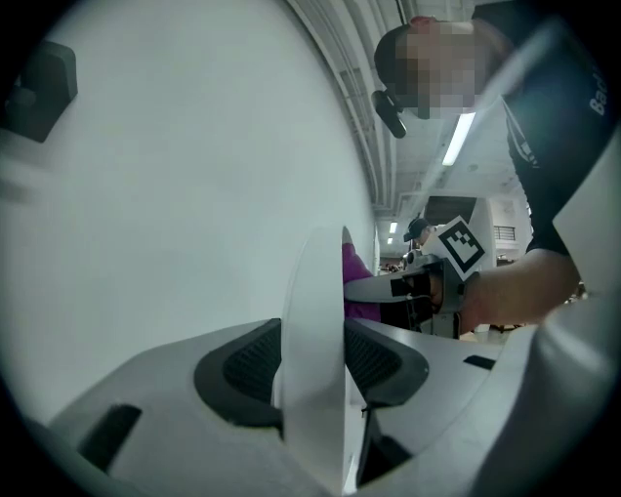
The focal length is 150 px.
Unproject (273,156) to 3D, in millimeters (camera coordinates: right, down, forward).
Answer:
(-118, -296, 424)

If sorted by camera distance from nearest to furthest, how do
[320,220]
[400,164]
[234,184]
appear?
[234,184]
[320,220]
[400,164]

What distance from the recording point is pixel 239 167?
12.58 inches

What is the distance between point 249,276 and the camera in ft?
1.192

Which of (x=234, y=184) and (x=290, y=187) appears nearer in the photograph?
(x=234, y=184)

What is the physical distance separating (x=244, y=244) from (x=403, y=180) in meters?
3.270

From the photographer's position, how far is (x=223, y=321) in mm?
289

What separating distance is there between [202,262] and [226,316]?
139 mm

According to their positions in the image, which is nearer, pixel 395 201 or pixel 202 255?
pixel 202 255

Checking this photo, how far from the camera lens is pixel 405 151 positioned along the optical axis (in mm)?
1867

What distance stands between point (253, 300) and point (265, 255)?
0.129 m

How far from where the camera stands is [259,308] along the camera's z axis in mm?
390

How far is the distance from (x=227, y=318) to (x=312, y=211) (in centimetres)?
54.7

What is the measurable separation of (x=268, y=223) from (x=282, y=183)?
0.160 meters

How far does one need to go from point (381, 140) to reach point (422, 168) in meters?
1.272

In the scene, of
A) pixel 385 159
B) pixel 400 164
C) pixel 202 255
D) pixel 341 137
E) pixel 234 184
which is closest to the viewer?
pixel 202 255

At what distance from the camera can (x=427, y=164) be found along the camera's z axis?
195.0 cm

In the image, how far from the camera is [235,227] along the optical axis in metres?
0.325

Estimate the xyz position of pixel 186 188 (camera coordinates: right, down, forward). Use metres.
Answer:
(-0.232, -0.111, 0.217)

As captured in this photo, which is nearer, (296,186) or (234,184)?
(234,184)

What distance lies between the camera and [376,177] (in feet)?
7.457

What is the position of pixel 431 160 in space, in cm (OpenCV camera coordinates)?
(201.0, -147.2, 183.8)

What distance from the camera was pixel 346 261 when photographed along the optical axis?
0.619 feet
